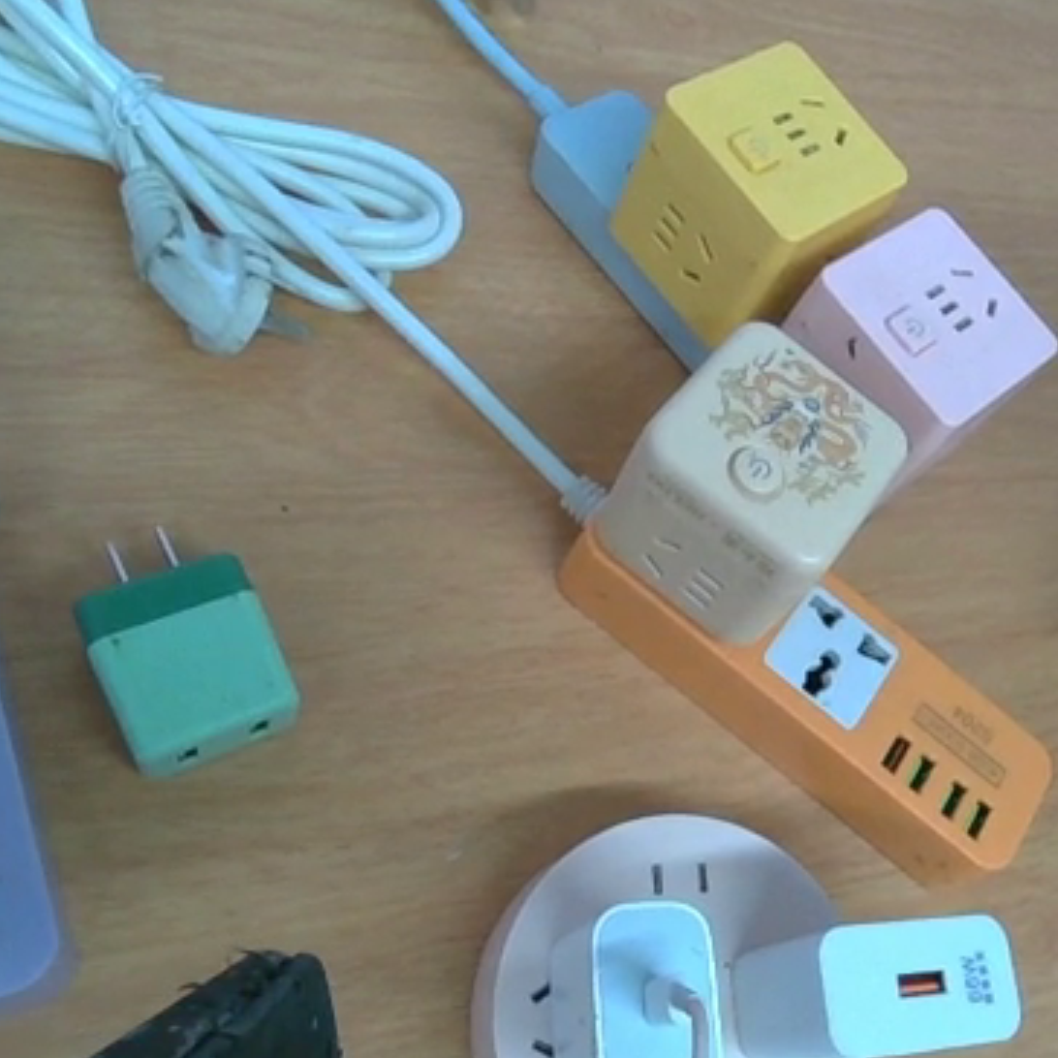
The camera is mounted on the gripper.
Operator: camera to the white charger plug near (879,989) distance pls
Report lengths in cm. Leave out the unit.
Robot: 25.1
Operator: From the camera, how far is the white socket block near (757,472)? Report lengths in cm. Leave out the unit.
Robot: 27.5
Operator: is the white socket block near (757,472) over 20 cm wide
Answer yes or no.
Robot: no
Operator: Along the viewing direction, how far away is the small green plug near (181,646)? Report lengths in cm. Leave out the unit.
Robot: 27.7
